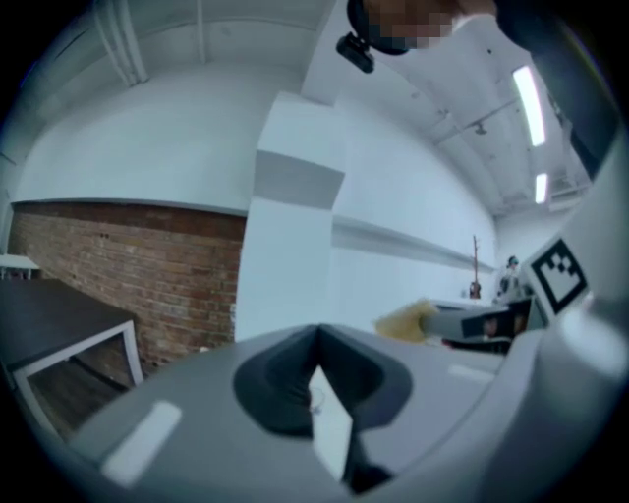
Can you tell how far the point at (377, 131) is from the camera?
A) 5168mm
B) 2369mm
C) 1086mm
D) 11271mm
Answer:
C)
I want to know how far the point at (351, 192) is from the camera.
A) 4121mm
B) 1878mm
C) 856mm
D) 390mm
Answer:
C)
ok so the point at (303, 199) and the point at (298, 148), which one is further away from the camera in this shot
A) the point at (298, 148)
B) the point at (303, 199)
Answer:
B)
